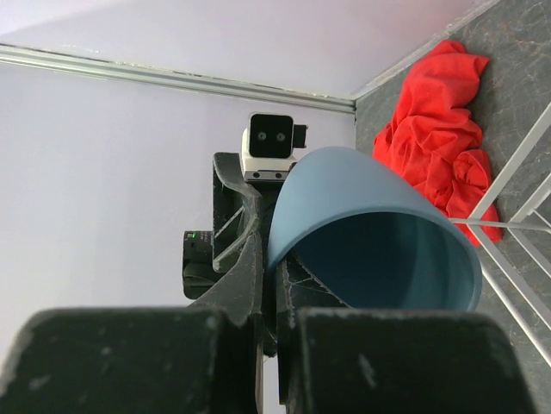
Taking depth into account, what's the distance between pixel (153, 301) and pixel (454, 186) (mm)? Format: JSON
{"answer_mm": 697}
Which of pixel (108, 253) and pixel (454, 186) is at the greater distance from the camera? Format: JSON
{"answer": "pixel (108, 253)"}
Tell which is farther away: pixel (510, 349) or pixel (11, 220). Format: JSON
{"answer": "pixel (11, 220)"}
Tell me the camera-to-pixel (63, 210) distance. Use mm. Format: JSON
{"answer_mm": 776}
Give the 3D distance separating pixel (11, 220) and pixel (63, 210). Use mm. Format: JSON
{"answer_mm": 106}
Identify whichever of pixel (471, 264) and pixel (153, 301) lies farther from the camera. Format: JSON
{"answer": "pixel (153, 301)"}
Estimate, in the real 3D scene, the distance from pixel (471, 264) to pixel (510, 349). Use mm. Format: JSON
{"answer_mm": 98}
